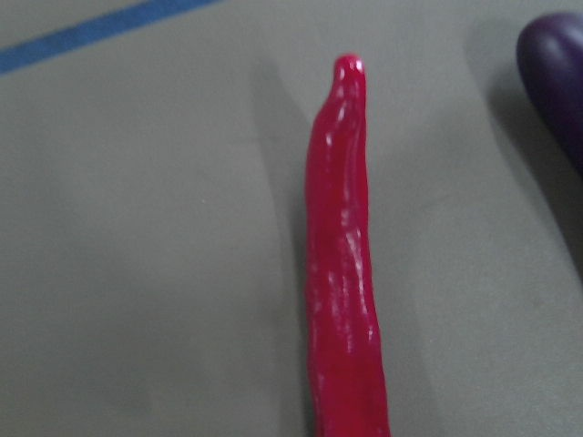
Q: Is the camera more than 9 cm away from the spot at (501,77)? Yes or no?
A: yes
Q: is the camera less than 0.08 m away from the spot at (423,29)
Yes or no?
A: no
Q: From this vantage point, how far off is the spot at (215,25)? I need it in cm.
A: Close to 18 cm.
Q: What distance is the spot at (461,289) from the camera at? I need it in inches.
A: Maybe 7 in.
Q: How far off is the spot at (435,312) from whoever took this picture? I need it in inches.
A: Looks like 7 in.
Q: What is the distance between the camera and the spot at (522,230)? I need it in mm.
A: I'd estimate 181 mm.
